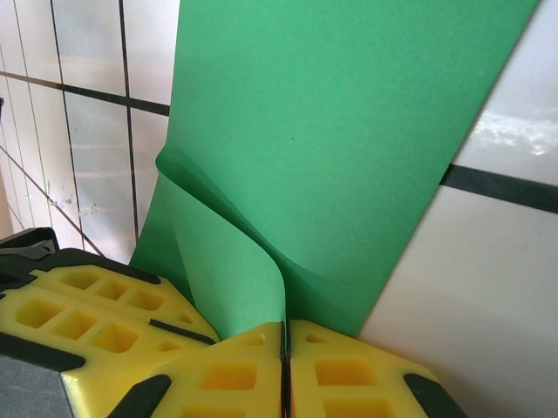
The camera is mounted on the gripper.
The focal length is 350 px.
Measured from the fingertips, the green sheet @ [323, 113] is 5.9 centimeters away.
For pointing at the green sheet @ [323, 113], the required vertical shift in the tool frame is up.
